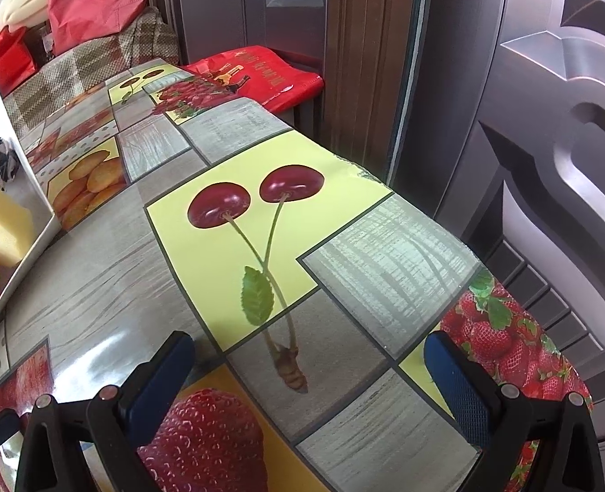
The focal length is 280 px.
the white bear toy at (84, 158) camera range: no white bear toy in view
red bag position in the image: (258, 76)
table position in the image: (102, 276)
